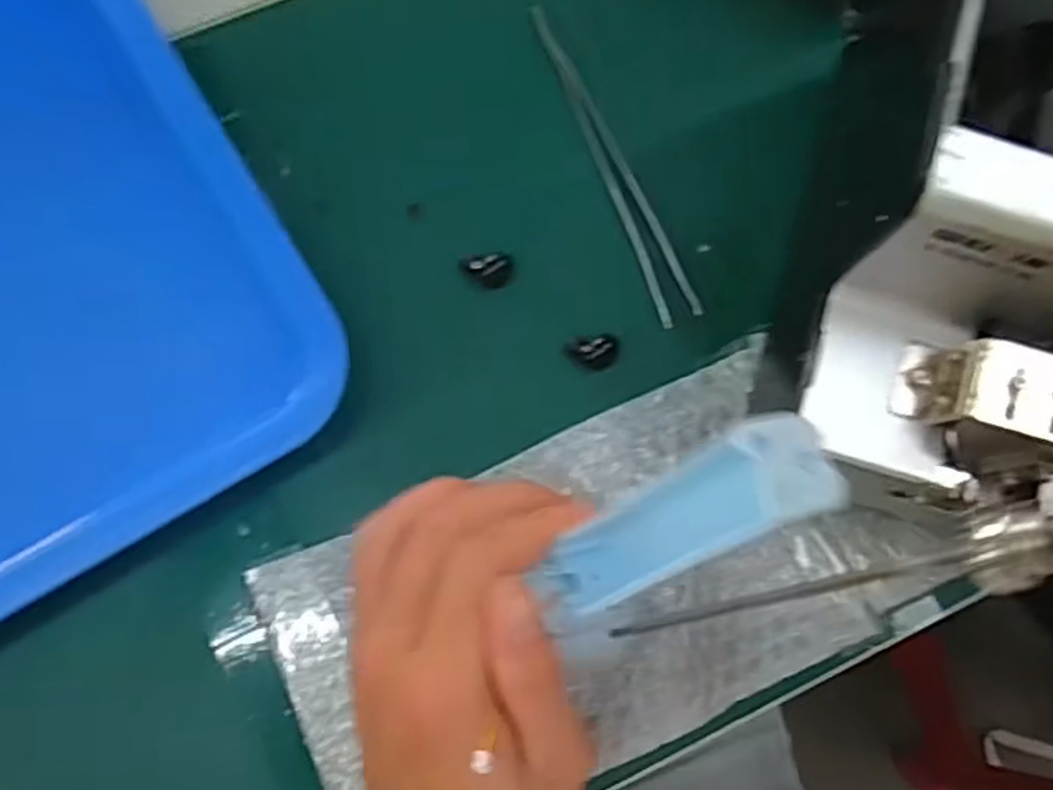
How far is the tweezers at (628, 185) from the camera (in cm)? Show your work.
Edge pixels: (531, 7), (674, 324)
Physical span across the view ≈ 14.3 cm
Span in the image = √((674 − 531)² + (324 − 7)²) = 348 px
Focal length ≈ 880 px
Depth = focal length × physical span / span in the image = 880 × 14.3 / 348 = 36.2 cm
